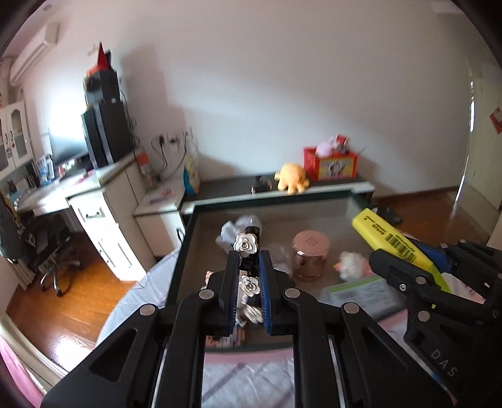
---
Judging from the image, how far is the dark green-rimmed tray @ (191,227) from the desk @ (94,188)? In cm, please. My estimate is 78.6 cm.
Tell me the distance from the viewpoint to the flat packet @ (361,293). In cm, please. It's about 16.5 cm away.
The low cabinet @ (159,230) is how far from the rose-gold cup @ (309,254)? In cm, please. Roughly 101.9 cm.
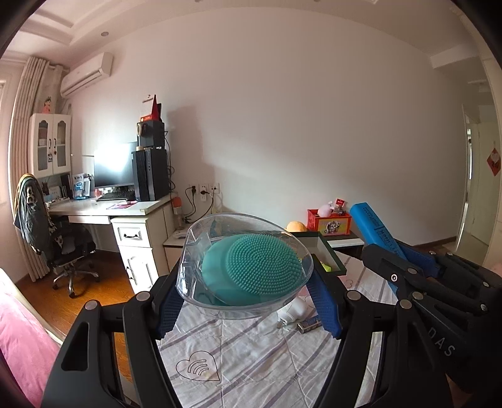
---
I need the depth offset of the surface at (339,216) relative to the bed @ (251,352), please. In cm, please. Just about 115.1 cm.
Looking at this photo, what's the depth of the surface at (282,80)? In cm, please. It's 133.0 cm away.
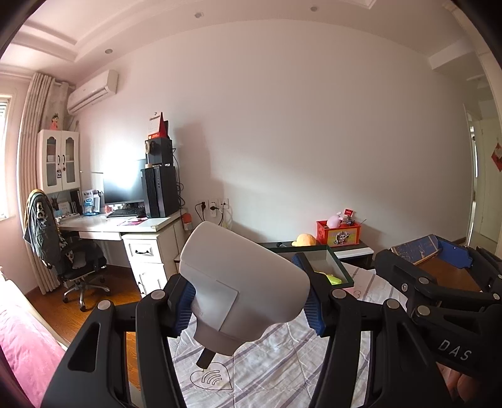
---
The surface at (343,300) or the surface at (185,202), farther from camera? The surface at (185,202) is further away.
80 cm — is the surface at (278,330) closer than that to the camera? yes
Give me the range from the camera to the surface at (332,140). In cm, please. Depth: 143.4 cm.
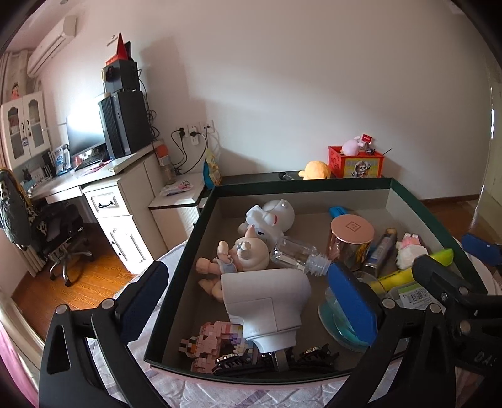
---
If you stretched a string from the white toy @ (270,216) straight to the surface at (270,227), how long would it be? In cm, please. 1.2 cm
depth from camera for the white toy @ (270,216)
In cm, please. 20.3 cm or so.
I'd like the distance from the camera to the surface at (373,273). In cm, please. About 15.3 cm.
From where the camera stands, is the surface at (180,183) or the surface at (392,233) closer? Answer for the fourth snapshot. The surface at (392,233), by the look of it.
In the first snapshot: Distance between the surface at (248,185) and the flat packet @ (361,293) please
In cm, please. Roughly 104.4 cm in a straight line.
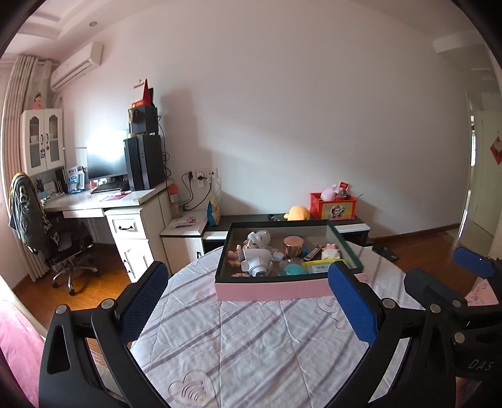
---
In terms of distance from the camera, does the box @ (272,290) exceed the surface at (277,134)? no
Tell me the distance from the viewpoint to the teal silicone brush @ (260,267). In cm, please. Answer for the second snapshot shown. Roughly 8.5 cm from the viewpoint.
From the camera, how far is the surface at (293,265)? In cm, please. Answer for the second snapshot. 9.2 cm from the camera.
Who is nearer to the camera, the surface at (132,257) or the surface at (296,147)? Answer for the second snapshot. The closer one is the surface at (132,257).
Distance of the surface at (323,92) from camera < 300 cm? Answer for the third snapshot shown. yes
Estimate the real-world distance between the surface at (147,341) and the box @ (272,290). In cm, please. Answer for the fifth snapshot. Estimated: 23.5 cm.
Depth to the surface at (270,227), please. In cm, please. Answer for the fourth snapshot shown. The depth is 20.1 cm.
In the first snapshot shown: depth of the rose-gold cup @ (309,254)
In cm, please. It's roughly 20.6 cm from the lens.
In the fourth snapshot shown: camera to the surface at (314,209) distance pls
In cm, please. Somewhere near 26.8 cm.
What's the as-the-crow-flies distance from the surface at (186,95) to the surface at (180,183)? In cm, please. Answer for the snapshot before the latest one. I'd say 56.3 cm.
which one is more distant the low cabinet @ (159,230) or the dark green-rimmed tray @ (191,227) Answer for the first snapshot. Probably the low cabinet.
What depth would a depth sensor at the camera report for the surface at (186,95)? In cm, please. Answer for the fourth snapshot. 101.3 cm, roughly.
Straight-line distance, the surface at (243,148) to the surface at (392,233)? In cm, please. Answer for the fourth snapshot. About 109.1 cm, straight-line.
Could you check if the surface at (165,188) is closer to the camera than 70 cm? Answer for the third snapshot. no
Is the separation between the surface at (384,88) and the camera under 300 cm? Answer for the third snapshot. yes
